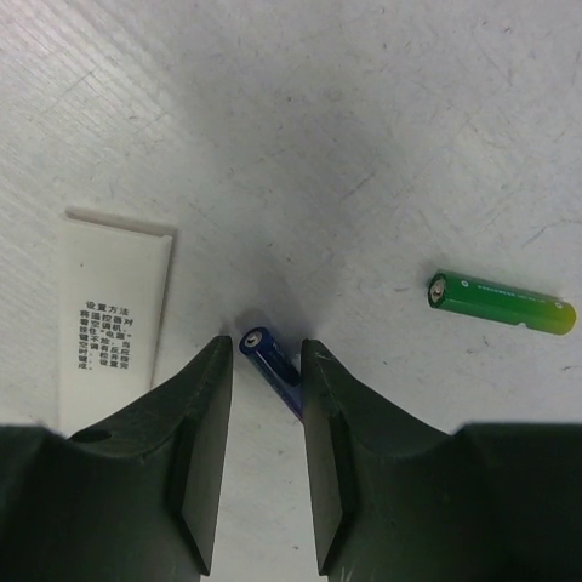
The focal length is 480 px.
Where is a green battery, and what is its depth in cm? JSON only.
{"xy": [452, 291], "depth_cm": 13.1}
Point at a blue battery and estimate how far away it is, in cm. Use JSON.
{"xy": [258, 344], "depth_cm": 14.2}
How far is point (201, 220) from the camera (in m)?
0.125
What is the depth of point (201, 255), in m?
0.131
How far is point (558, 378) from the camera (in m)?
0.164
